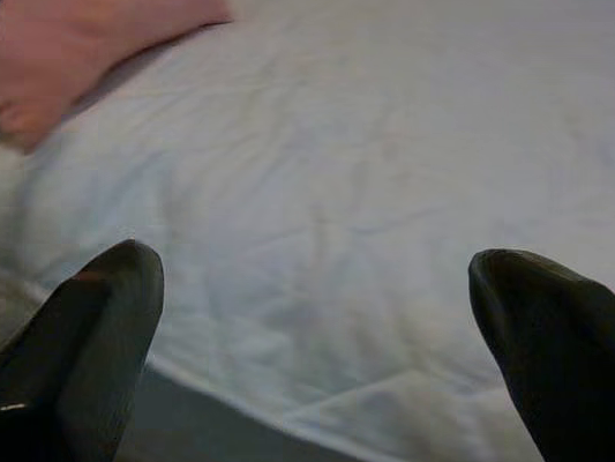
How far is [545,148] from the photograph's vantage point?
0.398 metres

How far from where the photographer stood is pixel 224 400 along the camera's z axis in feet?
0.885

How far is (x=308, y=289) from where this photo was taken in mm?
294

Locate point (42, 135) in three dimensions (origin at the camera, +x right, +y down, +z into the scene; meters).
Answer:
(-0.246, -0.088, 0.417)

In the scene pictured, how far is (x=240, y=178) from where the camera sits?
0.368 m

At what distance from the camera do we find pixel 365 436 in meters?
0.254

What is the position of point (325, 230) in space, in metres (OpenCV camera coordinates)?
(0.013, 0.000, 0.326)

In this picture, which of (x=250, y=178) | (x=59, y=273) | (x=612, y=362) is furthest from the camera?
(x=250, y=178)

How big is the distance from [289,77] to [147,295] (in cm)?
45.1

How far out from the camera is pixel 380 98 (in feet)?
1.533

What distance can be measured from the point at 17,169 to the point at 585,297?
1.399 feet

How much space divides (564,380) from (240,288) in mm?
238

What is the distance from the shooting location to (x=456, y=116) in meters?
0.441

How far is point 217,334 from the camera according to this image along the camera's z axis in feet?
0.930

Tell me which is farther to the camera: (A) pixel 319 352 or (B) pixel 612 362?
(A) pixel 319 352

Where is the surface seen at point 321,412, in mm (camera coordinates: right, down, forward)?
(7, 100, 260)

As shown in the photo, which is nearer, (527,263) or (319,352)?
(527,263)

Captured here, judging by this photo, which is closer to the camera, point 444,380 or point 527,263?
point 527,263

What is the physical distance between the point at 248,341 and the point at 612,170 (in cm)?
31.1

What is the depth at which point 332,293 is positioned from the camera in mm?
291

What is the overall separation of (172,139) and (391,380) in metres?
0.278

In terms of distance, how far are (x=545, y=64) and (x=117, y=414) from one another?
22.85 inches

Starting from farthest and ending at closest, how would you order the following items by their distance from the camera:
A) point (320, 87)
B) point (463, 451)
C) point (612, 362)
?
1. point (320, 87)
2. point (463, 451)
3. point (612, 362)
